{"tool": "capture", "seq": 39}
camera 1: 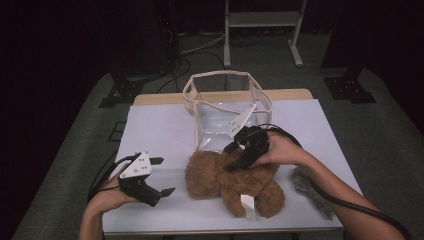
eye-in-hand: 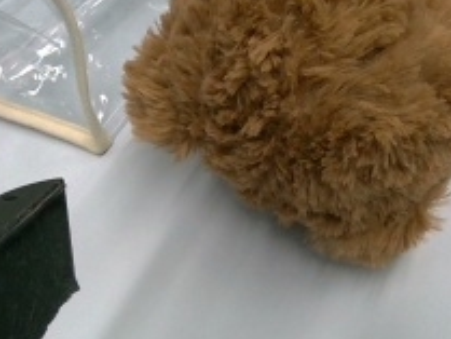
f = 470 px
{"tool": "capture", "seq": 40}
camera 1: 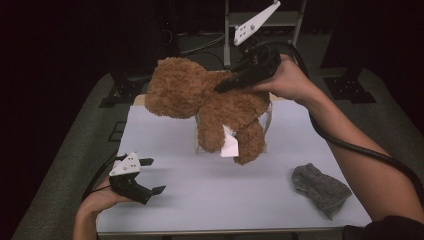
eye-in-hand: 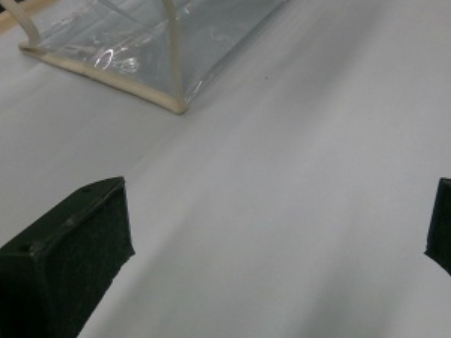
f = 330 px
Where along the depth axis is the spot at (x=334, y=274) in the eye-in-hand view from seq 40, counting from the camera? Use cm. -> It's 18.1cm away.
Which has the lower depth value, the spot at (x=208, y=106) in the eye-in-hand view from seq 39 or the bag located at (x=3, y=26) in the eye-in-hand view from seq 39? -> The spot at (x=208, y=106) in the eye-in-hand view from seq 39 is in front.
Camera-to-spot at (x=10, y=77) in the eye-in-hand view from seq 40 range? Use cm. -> Roughly 32.3cm.
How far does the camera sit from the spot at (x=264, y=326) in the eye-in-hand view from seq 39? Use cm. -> It's about 19.9cm away.
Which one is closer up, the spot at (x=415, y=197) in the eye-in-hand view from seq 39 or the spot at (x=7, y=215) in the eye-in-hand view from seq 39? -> The spot at (x=7, y=215) in the eye-in-hand view from seq 39 is the nearer one.
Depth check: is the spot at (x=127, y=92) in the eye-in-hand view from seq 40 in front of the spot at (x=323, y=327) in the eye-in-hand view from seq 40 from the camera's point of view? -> nope
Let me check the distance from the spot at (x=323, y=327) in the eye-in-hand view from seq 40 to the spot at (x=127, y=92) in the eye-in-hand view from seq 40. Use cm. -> Close to 23.8cm.
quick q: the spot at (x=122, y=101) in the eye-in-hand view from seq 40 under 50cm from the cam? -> yep
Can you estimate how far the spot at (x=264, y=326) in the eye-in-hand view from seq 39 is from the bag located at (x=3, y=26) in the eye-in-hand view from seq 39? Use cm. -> 29.3cm
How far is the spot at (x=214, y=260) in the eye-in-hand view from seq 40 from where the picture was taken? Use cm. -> The camera is 19.4cm from the spot at (x=214, y=260) in the eye-in-hand view from seq 40.
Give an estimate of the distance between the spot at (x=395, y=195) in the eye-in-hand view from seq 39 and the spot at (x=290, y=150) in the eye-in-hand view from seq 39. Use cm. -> That's roughly 4.5cm.
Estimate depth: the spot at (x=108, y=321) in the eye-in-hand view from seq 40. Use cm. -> I'd estimate 18.1cm.
